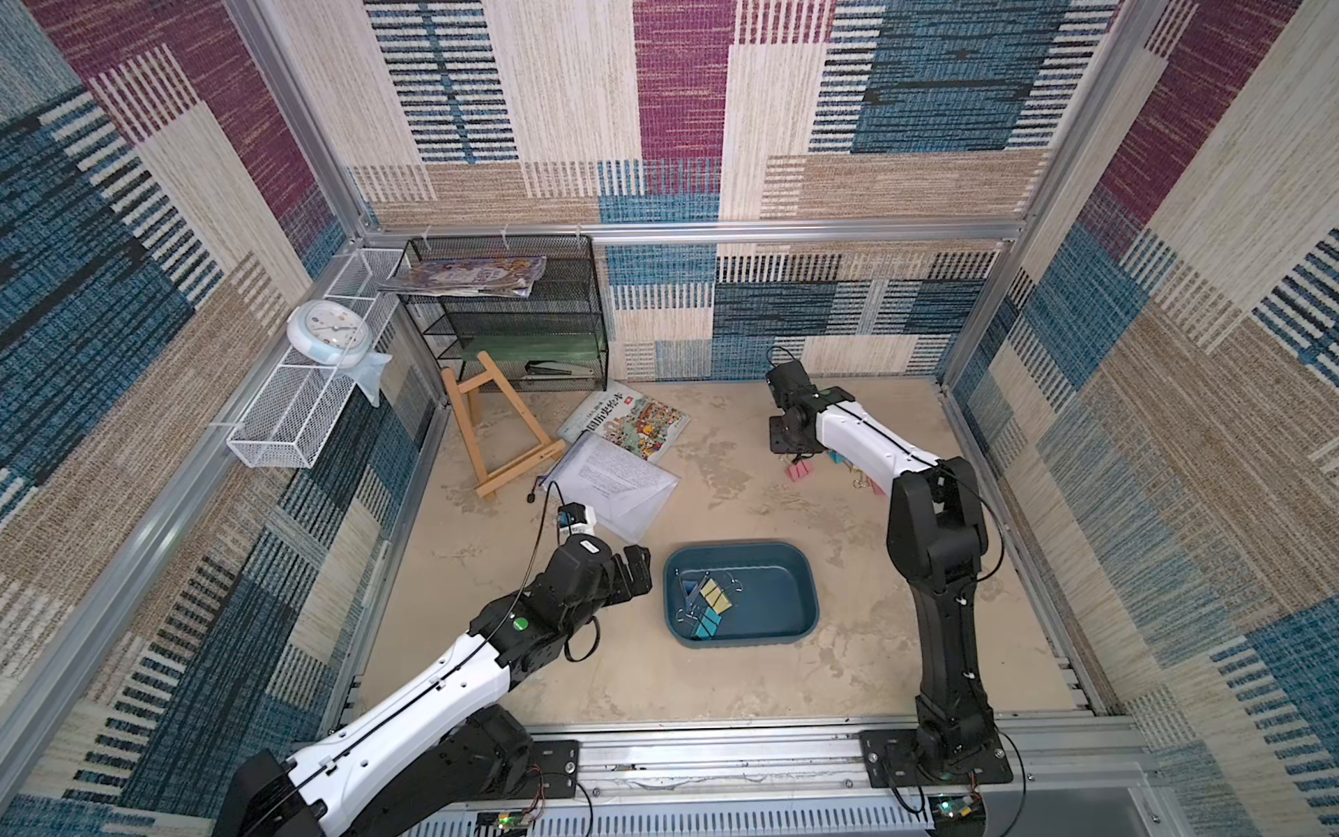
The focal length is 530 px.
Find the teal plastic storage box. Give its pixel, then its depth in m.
(784, 611), 0.893 m
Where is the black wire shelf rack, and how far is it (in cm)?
(549, 339), 111.2 cm
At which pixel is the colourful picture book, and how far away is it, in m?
(646, 425), 1.139 m
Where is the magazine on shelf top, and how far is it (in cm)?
(503, 277), 88.3 cm
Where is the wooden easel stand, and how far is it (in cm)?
(549, 449), 105.0 cm
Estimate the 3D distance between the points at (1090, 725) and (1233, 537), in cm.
37.2
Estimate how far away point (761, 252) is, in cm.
102.0
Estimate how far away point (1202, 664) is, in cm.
67.5
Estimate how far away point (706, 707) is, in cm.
80.5
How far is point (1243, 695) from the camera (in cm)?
62.9
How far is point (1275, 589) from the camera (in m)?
0.588
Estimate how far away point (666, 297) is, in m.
1.094
